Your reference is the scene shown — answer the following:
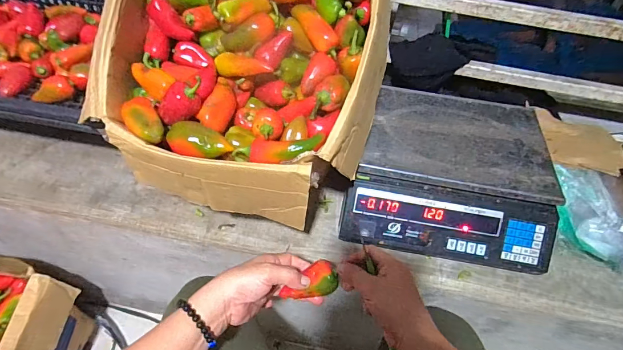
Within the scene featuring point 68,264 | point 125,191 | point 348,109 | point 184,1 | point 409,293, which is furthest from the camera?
point 68,264

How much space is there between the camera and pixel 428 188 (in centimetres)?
59.1

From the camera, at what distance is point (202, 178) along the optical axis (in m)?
0.433

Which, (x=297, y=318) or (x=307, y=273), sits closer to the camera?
(x=307, y=273)

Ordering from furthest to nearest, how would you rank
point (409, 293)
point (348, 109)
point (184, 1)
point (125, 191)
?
1. point (125, 191)
2. point (184, 1)
3. point (348, 109)
4. point (409, 293)

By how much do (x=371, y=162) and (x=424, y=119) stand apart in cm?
16.5

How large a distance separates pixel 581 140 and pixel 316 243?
597 millimetres

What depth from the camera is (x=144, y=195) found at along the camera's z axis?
64.4cm

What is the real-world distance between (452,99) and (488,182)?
0.204 m

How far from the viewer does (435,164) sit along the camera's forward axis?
59.5 centimetres

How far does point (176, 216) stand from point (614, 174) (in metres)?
0.811

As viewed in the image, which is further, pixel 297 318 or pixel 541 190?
pixel 297 318

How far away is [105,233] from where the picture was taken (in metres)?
0.645

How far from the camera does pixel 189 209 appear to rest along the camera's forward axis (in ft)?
2.091

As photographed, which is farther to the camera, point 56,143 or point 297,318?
point 297,318

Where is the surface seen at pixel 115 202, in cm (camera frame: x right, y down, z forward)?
(-33.9, 4.8, 62.8)

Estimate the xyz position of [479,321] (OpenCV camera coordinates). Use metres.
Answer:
(0.301, 0.263, 0.652)

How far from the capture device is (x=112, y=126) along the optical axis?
16.73 inches

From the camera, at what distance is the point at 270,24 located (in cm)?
49.4

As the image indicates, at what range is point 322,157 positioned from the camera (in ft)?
1.340

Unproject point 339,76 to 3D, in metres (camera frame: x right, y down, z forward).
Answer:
(0.038, -0.132, 0.488)

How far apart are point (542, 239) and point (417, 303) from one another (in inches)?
13.71

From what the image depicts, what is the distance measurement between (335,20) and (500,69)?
0.418 metres
